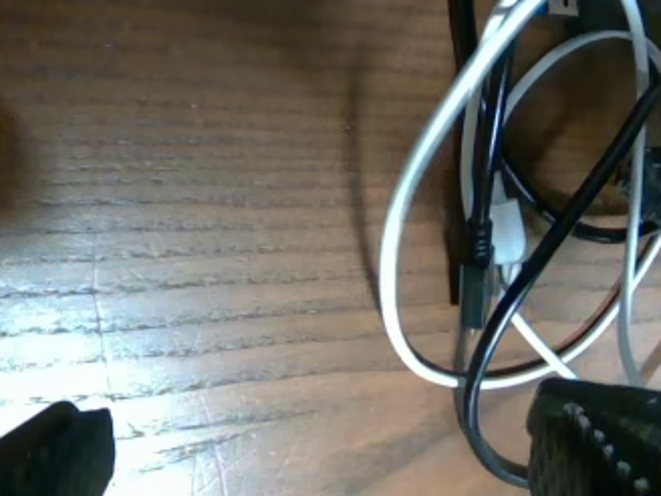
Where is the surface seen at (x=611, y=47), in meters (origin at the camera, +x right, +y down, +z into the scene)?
(0.077, -0.055, 0.178)

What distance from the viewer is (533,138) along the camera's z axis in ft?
0.572

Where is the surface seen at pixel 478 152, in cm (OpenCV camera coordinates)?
(3.6, -2.4, 16.0)

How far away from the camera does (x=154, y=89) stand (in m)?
0.124

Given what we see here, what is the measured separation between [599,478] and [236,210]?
8.7 centimetres

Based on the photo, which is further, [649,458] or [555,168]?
[555,168]

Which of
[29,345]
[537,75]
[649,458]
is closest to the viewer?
[649,458]

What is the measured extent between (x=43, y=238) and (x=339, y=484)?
104mm

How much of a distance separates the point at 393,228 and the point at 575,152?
6.4 centimetres

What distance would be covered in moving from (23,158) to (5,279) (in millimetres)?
23

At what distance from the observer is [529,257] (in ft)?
0.609

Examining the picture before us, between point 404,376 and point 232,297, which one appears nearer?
point 232,297

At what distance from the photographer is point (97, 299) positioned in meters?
0.133

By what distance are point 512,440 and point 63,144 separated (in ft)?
0.528

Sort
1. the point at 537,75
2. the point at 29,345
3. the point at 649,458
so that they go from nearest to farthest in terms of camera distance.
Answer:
the point at 649,458, the point at 29,345, the point at 537,75

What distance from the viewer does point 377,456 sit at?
7.25 inches

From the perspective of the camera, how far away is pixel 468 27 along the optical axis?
0.151 m

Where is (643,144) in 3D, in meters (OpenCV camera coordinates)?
(0.088, -0.029, 0.182)

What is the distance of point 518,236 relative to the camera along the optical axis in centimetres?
17.1

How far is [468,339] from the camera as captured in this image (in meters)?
0.187

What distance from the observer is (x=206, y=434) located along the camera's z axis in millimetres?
155

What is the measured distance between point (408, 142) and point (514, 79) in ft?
0.114

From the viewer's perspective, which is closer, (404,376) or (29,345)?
(29,345)
